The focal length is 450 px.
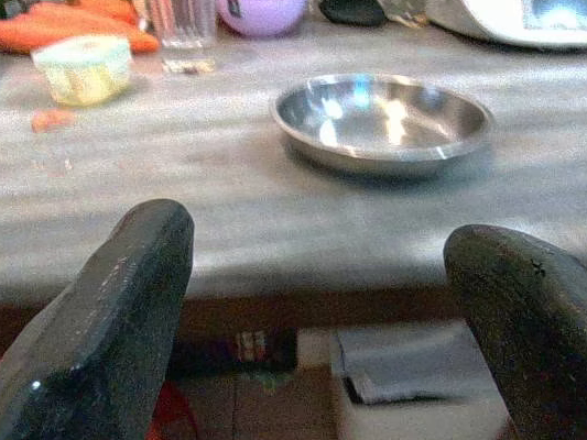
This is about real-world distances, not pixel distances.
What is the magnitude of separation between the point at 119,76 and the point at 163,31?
8.8 cm

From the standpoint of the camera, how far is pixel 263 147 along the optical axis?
0.33m

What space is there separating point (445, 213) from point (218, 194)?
13.6 cm

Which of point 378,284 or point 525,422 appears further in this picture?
point 378,284

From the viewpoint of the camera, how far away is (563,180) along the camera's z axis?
288 mm

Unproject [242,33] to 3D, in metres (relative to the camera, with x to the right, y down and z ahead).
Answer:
(-0.074, -0.271, 0.639)

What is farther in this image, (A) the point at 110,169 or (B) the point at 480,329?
(A) the point at 110,169

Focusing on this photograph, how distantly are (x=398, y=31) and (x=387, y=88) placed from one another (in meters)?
0.38

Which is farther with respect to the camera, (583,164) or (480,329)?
(583,164)

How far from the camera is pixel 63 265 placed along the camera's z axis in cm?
22.5

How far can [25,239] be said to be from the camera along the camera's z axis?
243 mm

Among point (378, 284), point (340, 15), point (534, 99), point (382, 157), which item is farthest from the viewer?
point (340, 15)

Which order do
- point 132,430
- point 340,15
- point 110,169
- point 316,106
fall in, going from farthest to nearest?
point 340,15 > point 316,106 > point 110,169 > point 132,430

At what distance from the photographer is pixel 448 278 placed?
10.6 cm

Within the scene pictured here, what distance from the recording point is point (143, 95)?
433 mm

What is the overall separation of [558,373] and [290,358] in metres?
0.98

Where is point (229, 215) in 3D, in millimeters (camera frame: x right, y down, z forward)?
(-37, -3, 259)

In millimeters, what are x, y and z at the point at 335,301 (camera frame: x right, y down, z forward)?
(22, 43, 235)

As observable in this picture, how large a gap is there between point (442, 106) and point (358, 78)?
0.07 meters

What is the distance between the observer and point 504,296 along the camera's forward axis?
81mm

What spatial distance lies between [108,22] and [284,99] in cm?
39.5

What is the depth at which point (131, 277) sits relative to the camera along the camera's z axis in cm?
7.0

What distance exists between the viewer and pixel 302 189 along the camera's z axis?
28.2 centimetres
